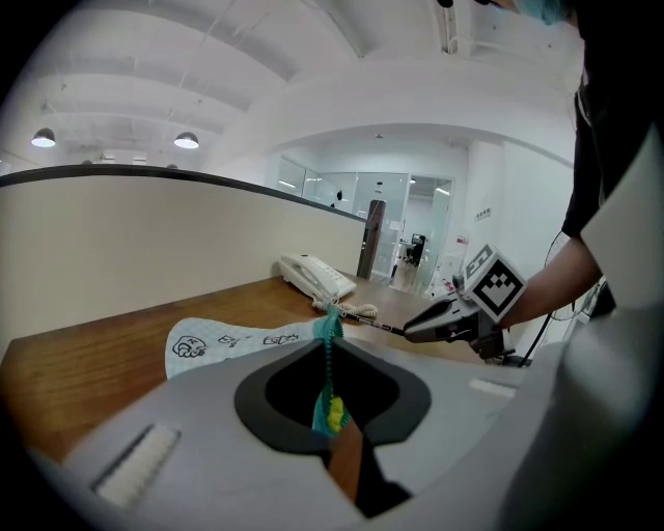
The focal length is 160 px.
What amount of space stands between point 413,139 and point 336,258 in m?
3.681

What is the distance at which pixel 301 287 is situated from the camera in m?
0.419

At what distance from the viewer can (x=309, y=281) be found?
0.402 m

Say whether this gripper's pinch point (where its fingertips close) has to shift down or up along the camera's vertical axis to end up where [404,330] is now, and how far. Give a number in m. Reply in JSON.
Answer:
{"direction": "down", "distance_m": 0.064}

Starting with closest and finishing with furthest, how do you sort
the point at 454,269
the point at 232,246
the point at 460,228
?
the point at 232,246
the point at 454,269
the point at 460,228

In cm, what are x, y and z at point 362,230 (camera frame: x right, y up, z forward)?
(24.9, 23.5, 109.6)

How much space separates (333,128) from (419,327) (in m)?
2.396

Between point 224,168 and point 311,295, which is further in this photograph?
point 224,168

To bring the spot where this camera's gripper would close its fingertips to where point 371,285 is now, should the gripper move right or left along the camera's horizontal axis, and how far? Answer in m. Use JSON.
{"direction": "right", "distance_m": 0.157}

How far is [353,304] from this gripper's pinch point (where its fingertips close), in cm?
31.0

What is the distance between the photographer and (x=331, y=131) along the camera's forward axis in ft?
5.644

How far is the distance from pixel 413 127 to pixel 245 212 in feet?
6.534

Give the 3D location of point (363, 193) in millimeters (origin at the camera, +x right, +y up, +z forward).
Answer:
(845, 1660, 3478)

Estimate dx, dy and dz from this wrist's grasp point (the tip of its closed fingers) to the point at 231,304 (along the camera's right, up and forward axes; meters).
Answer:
(-0.219, -0.037, 0.198)

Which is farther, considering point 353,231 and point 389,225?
point 389,225

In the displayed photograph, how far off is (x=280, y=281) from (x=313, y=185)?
14.040ft

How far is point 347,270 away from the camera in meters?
1.013

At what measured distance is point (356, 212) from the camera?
3620mm

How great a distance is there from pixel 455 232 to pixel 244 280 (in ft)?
10.561

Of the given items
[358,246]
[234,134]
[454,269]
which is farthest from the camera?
[234,134]

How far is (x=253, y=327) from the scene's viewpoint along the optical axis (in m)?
0.260

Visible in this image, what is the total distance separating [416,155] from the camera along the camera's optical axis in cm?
270.4

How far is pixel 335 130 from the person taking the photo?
1682 millimetres

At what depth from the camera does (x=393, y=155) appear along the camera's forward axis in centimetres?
293.3

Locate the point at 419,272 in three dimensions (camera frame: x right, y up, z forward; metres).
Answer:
(2.150, -0.209, 3.365)

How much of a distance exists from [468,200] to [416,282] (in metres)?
2.072

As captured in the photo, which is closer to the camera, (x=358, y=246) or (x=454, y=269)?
(x=358, y=246)
